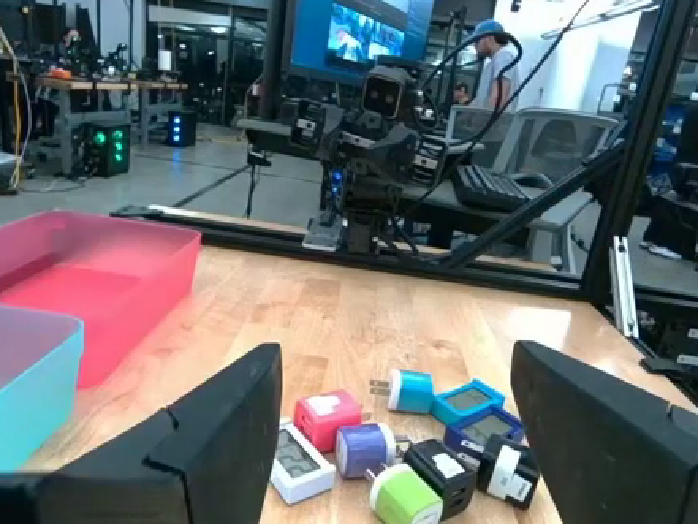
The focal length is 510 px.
[request] How far apart, point to point, are the teal flat watch at (x=469, y=402) and the pink cube at (x=330, y=418)?
A) 7 centimetres B) 2 centimetres C) 4 centimetres D) 13 centimetres
[reply] D
[request] How far apart are the point at (x=258, y=157) and the point at (x=512, y=502) in real space, point to point?
A) 200 centimetres B) 113 centimetres C) 355 centimetres
[reply] B
[request] What's the z-distance of the point at (x=258, y=157) from the camera?
A) 225 centimetres B) 133 centimetres C) 78 centimetres
[reply] B
[request] Could you estimate how much farther the teal flat watch at (x=469, y=402) is from the camera than the point at (x=542, y=355)?
A) 33 centimetres B) 17 centimetres
[reply] A
[request] The point at (x=222, y=81) is it farther from camera than the pink cube at (x=330, y=418)?
A) No B) Yes
[reply] B
[request] Of the point at (x=41, y=377) and the point at (x=130, y=105), which lies nearer to the camera?
A) the point at (x=130, y=105) B) the point at (x=41, y=377)
[reply] B
